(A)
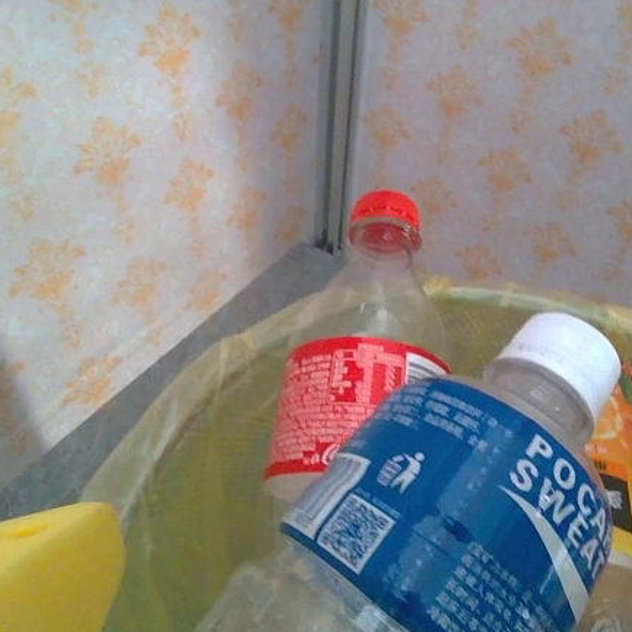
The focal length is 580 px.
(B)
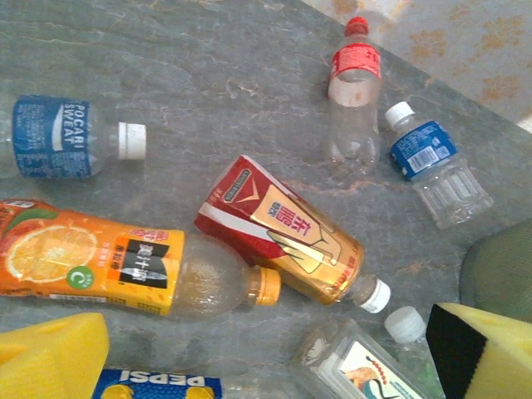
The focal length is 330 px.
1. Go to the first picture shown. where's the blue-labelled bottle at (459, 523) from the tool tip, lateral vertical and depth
Reaching the blue-labelled bottle at (459, 523) means the fingers travel 1.1 cm right, 1.2 cm down and 0.9 cm forward.
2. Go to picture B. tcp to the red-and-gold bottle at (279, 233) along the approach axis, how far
The approach-axis offset between the TCP and the red-and-gold bottle at (279, 233) is 14.9 cm.
